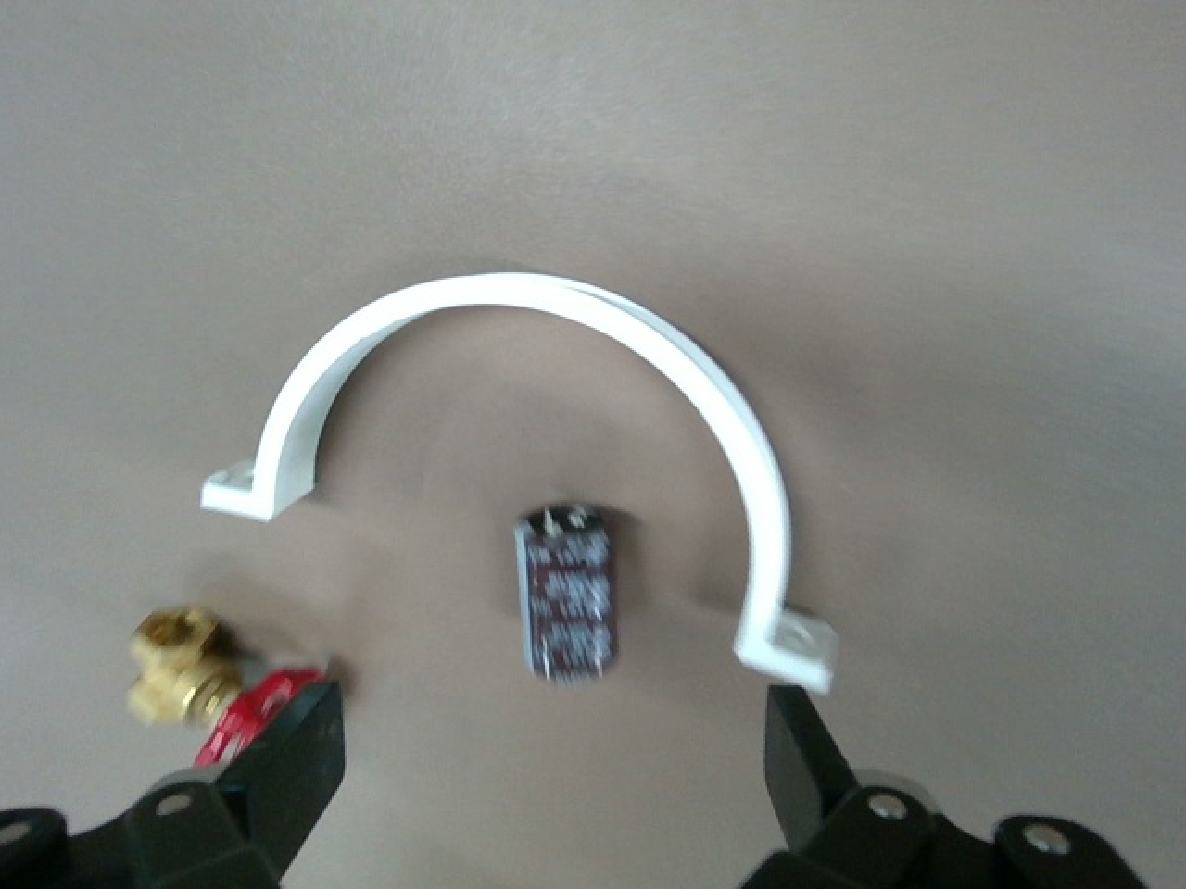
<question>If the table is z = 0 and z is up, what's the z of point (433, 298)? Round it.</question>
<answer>2 centimetres</answer>
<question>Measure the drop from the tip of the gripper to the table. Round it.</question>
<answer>7 centimetres</answer>
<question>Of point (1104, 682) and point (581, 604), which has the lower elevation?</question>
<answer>Point (1104, 682)</answer>
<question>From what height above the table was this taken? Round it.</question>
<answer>20 centimetres</answer>
